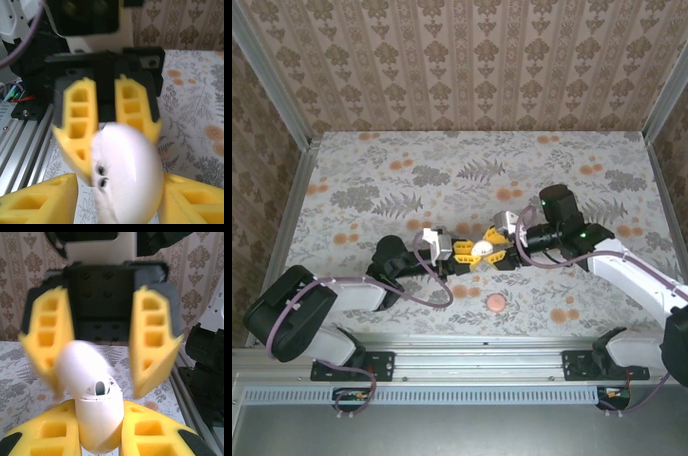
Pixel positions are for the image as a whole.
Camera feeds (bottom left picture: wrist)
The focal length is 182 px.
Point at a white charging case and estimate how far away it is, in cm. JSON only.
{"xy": [99, 418], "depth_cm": 6.6}
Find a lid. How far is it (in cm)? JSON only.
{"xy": [78, 365], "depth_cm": 7.0}
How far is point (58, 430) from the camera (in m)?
0.07
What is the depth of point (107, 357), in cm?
58.8
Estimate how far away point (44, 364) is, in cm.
9.5
